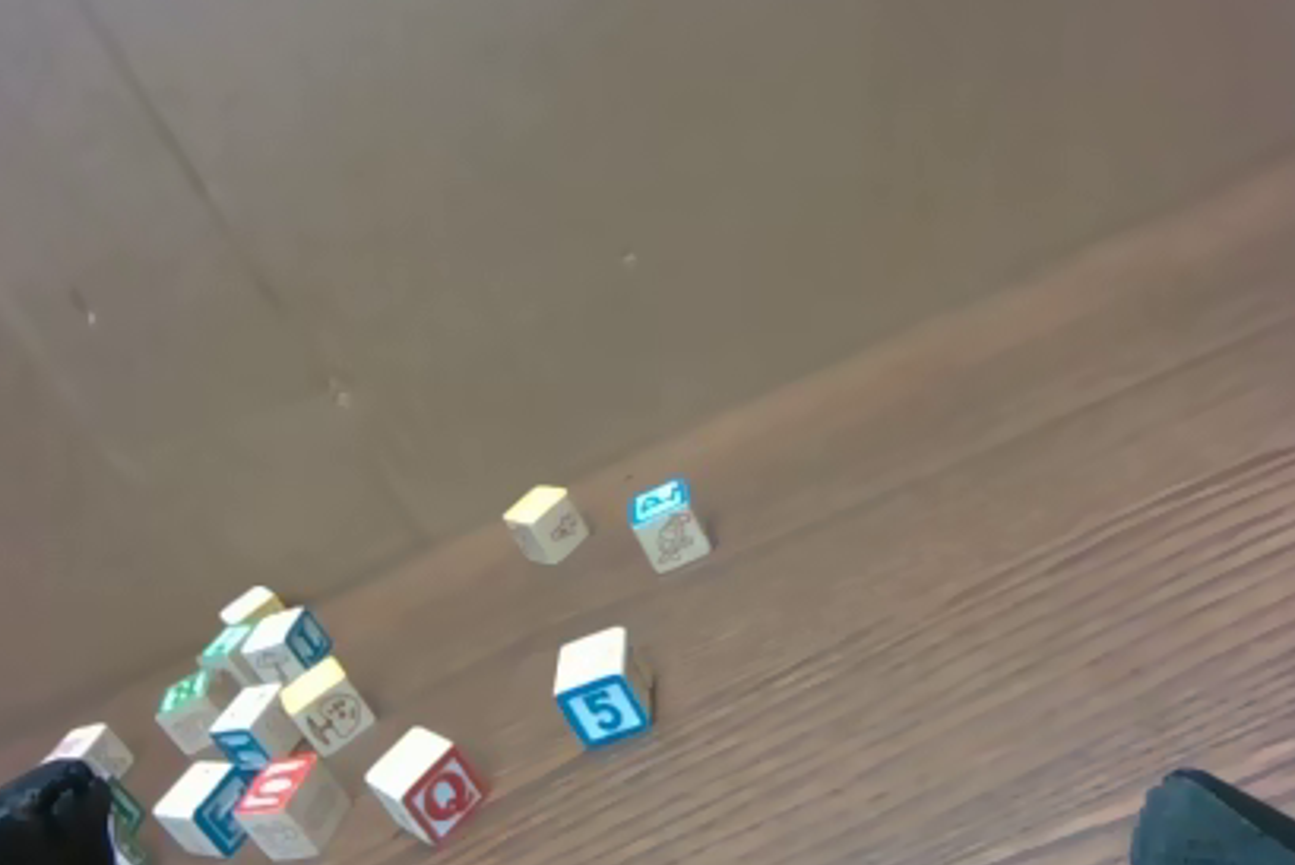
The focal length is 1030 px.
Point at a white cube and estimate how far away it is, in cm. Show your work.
Position in the image: (296, 800)
Edge pixels: (258, 845), (328, 775)
Size in the image = sqrt((328 - 258)^2 + (845 - 775)^2) = 99 px
True size: about 4.0 cm
Distance from the camera = focal length * true size / size in the image = 1030 * 4.0 / 99 = 41.6 cm
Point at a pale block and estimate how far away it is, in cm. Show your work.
Position in the image: (324, 701)
Edge pixels: (305, 676), (350, 741)
Size in the image = sqrt((350 - 305)^2 + (741 - 676)^2) = 79 px
True size: about 3.8 cm
Distance from the camera = focal length * true size / size in the image = 1030 * 3.8 / 79 = 49.5 cm
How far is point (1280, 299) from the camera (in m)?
0.47
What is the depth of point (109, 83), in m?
0.54
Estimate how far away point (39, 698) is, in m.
0.70
